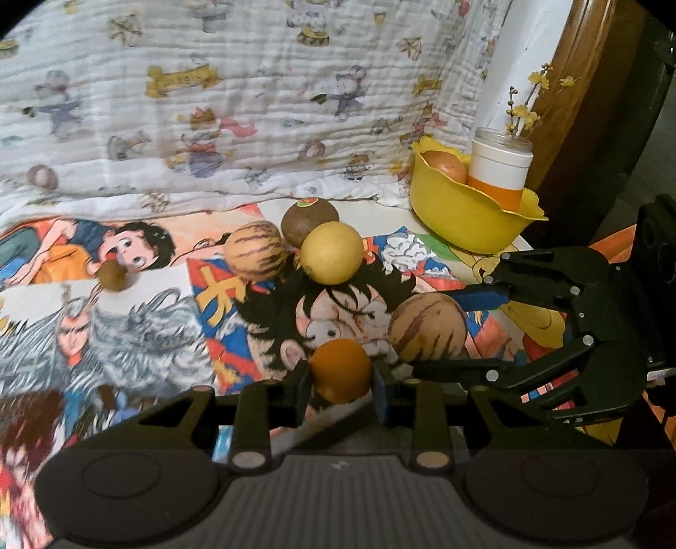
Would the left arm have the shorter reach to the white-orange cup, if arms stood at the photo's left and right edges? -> No.
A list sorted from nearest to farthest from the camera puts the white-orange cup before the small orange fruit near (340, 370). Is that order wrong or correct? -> Wrong.
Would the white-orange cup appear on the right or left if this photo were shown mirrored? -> Left.
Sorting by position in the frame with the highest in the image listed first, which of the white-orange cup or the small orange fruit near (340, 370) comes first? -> The white-orange cup.
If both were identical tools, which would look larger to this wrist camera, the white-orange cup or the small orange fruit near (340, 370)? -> The small orange fruit.
